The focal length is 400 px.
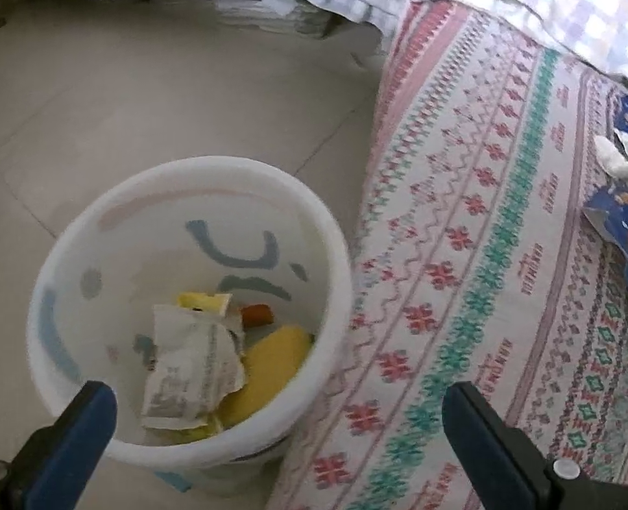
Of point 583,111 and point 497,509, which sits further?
point 583,111

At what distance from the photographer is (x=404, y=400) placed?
16.9cm

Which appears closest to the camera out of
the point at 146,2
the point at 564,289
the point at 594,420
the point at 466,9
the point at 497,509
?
the point at 497,509

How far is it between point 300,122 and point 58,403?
1.998 ft

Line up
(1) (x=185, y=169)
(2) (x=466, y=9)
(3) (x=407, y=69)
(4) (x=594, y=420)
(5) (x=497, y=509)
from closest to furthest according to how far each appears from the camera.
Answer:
(5) (x=497, y=509) → (4) (x=594, y=420) → (1) (x=185, y=169) → (3) (x=407, y=69) → (2) (x=466, y=9)

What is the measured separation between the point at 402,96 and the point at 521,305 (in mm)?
170

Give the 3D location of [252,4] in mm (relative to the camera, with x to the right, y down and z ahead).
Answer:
(-123, -552, 748)

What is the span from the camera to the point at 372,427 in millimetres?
162

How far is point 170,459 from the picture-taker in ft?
0.47

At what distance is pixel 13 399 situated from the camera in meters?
0.41

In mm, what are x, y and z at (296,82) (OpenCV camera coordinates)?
(-28, -336, 729)

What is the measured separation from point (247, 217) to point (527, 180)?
19.5cm

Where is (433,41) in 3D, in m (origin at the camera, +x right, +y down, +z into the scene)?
(0.109, -0.189, 0.308)

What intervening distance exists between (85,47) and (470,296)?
103.6 cm

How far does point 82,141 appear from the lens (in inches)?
24.87

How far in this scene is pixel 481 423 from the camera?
0.09 m

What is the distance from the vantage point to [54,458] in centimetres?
6.2

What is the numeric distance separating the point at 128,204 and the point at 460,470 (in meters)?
0.25

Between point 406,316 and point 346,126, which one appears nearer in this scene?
point 406,316

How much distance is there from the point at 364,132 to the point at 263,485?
568mm

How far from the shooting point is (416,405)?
16.9cm

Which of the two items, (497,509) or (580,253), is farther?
(580,253)

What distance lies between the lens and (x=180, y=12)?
2.805 ft
